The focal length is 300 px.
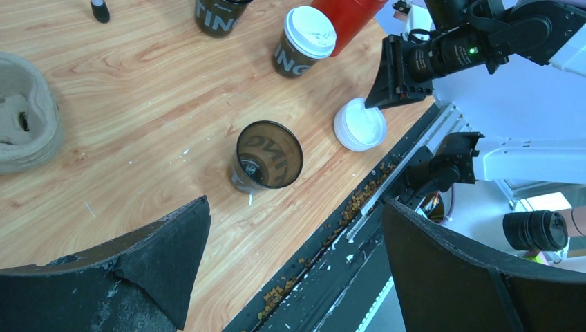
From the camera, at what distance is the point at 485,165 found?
0.465m

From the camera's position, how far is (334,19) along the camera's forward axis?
0.526 metres

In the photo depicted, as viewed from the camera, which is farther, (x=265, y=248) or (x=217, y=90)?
(x=217, y=90)

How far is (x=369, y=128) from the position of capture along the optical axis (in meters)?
0.537

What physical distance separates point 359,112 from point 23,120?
45.9cm

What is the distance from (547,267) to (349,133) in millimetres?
464

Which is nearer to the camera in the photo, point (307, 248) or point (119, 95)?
point (119, 95)

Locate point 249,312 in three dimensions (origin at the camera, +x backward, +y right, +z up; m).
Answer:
(-0.403, -0.067, -0.195)

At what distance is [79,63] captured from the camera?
0.383 m

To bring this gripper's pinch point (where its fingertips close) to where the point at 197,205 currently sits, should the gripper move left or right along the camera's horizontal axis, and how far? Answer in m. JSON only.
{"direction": "left", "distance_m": 0.043}

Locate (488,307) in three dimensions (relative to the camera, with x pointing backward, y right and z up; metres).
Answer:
(-0.068, 0.044, -0.032)

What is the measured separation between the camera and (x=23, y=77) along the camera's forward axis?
0.944 ft

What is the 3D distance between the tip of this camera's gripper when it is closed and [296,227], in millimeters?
318

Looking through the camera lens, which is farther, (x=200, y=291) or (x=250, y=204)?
(x=250, y=204)

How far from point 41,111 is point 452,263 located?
1.168 feet

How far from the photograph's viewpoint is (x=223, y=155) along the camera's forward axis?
438 millimetres

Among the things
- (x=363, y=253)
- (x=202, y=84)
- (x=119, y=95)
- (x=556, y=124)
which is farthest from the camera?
(x=556, y=124)

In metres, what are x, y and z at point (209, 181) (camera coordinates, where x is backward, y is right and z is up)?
(-0.417, -0.124, -0.018)

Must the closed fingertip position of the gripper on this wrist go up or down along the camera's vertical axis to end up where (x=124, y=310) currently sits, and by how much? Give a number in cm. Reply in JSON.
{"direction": "down", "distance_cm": 1.8}

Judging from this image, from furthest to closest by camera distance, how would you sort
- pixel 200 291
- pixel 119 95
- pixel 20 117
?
pixel 119 95
pixel 200 291
pixel 20 117

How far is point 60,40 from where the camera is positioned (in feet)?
1.249

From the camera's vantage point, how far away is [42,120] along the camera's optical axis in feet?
0.913

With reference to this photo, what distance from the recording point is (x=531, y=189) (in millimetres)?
759

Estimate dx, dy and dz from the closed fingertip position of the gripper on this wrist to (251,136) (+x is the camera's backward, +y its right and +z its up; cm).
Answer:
(-24.9, -6.1, 6.0)

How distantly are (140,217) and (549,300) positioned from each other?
39.3cm

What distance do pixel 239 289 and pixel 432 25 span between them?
499 millimetres

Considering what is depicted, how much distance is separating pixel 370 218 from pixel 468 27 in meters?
0.324
